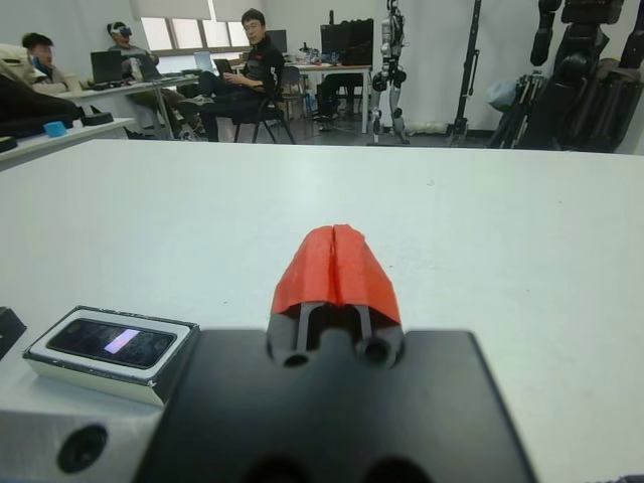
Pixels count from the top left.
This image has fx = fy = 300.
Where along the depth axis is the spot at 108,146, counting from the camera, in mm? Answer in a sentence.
It's roughly 758 mm from the lens.

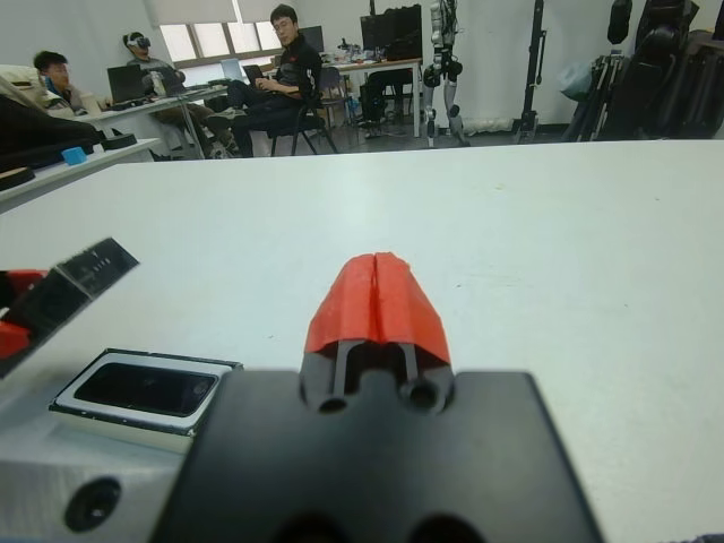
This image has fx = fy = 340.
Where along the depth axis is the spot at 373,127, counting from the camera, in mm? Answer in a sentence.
It's roughly 3596 mm from the lens.

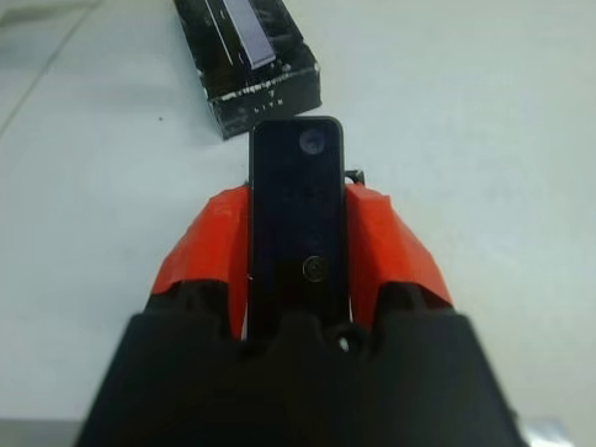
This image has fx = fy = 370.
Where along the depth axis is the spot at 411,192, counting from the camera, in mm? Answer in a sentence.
It's roughly 162 mm from the lens.

